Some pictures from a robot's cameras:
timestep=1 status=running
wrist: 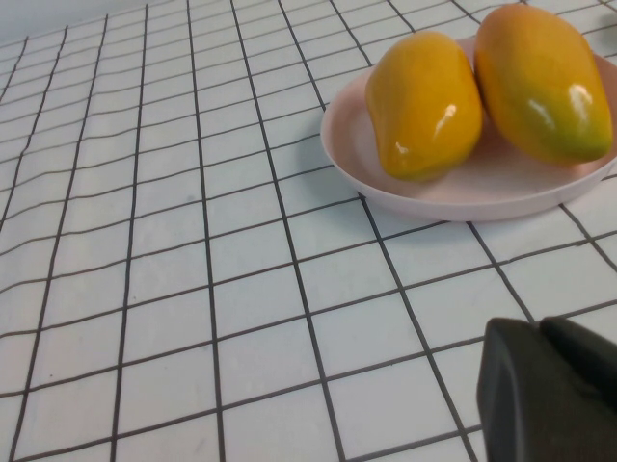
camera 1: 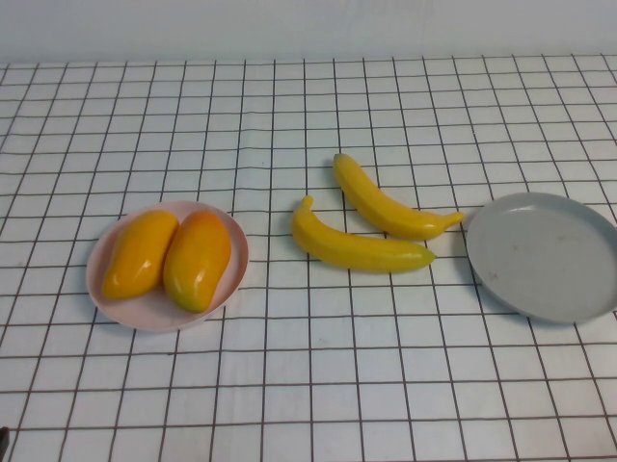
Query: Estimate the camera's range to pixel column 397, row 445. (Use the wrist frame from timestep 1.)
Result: About 9.2 in.
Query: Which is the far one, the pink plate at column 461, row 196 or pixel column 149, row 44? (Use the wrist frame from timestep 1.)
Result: Pixel column 149, row 44.
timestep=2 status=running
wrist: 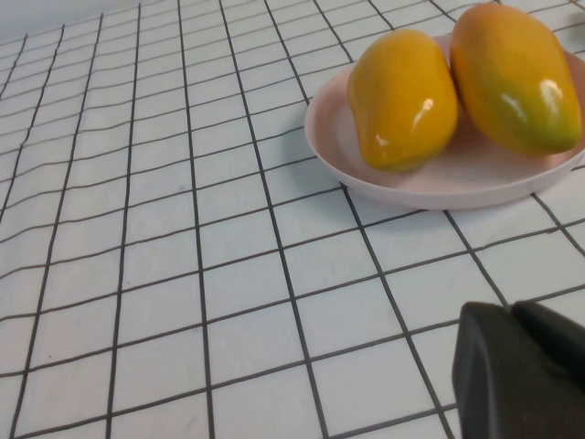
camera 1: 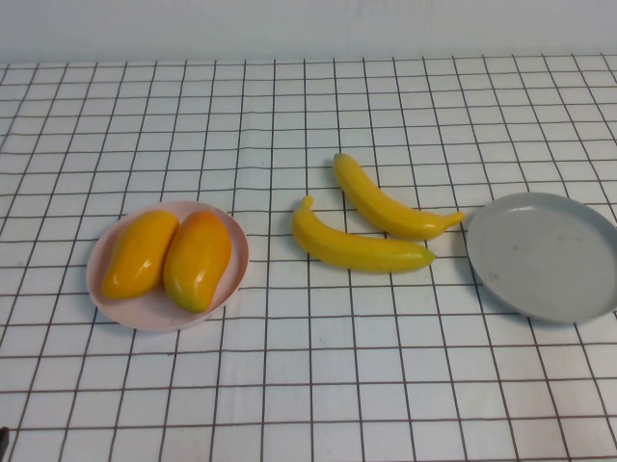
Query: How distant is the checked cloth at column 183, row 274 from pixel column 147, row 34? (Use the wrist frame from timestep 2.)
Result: About 15.4 in.
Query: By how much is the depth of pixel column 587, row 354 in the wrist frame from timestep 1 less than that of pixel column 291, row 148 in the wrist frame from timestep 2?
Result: 11.7 in.
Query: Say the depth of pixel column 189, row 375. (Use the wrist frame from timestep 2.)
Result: About 10.7 in.
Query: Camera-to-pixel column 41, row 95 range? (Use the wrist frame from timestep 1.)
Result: About 22.2 in.
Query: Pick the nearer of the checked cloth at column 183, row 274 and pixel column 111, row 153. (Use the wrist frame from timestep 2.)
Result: The checked cloth at column 183, row 274.
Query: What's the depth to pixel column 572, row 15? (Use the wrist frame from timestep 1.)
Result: About 18.2 in.
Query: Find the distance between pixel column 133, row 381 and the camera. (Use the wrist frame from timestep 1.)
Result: About 11.2 in.
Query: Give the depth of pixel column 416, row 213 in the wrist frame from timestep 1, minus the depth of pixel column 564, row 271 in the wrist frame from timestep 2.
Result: 1.9 in.
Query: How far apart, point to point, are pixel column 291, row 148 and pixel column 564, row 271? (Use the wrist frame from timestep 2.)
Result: About 7.8 in.
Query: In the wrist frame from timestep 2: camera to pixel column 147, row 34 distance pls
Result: About 24.2 in.
